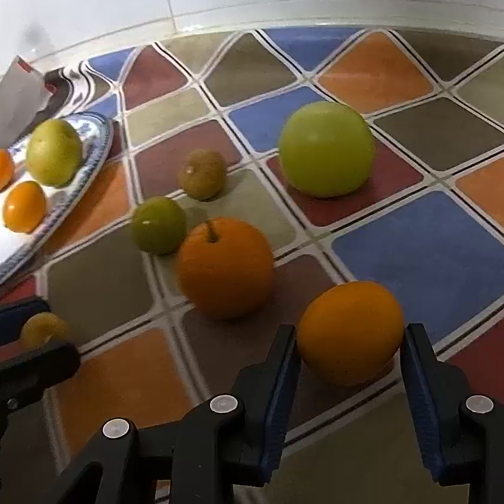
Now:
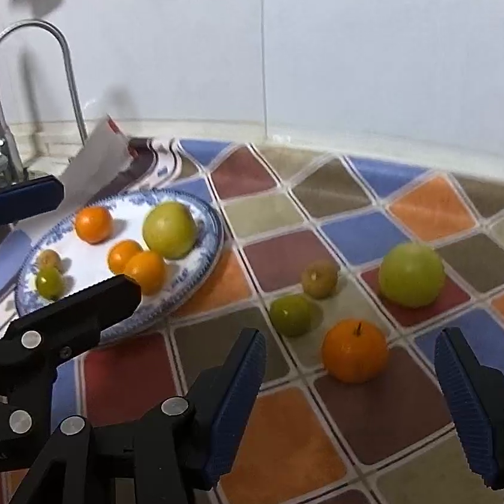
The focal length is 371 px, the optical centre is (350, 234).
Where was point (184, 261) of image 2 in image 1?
[68, 186]
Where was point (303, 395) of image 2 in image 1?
[165, 337]
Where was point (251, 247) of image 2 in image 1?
[144, 154]
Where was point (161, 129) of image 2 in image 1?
[74, 55]
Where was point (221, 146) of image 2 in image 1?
[127, 53]
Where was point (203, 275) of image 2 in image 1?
[76, 196]
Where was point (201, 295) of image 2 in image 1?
[75, 220]
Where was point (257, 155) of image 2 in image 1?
[163, 53]
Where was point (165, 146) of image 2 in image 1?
[76, 71]
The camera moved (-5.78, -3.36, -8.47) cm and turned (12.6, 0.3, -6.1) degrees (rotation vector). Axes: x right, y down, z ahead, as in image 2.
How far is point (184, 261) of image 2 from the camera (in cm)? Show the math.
Same point in image 1: (68, 186)
Lens distortion: too large to triangulate
Depth by eye ~ 29.6 cm
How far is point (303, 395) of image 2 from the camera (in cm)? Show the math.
Same point in image 1: (165, 337)
Lens distortion: too large to triangulate
Depth by eye ~ 21.5 cm
